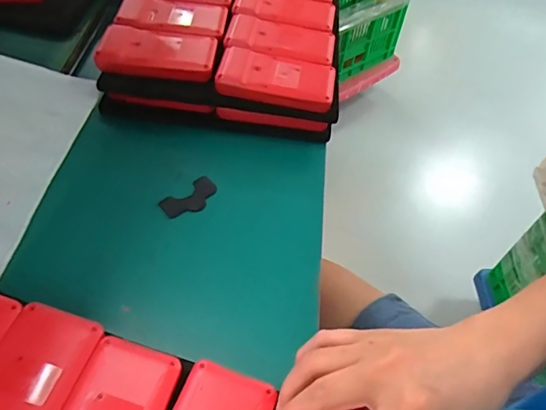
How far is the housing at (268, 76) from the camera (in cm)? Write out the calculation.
Edges: (217, 69), (334, 93)
Real size: about 12.3 cm
Size in the image = sqrt((334 - 217)^2 + (93 - 69)^2) = 119 px
Focal length: about 470 px
Depth = focal length * real size / size in the image = 470 * 12.3 / 119 = 48.6 cm
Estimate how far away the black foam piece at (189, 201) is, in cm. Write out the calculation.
Edges: (165, 214), (215, 184)
Real size: about 5.5 cm
Size in the image = sqrt((215 - 165)^2 + (214 - 184)^2) = 58 px
Depth = focal length * real size / size in the image = 470 * 5.5 / 58 = 44.6 cm
